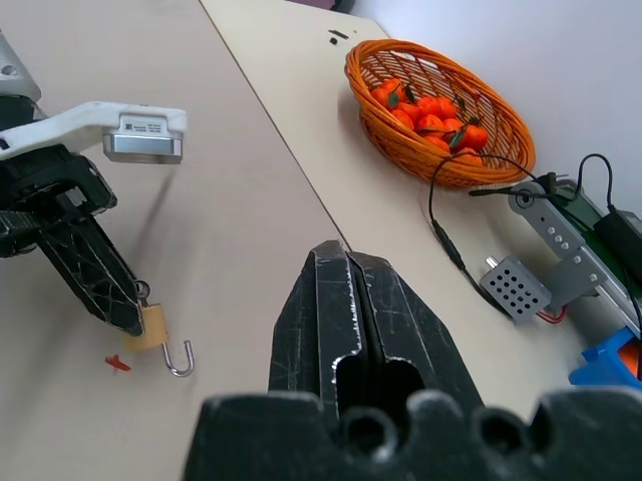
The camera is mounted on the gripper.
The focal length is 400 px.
is the point at (197,28) behind the point at (308,428) depth-wise
Answer yes or no. Yes.
need distance the point at (38,348) to the point at (291,466) 24.5 centimetres.
From where the camera stands, is the point at (153,116) or the point at (501,324) closer? The point at (153,116).
Which one is closer to the lens, the point at (291,466) or the point at (38,348), in this image? The point at (291,466).
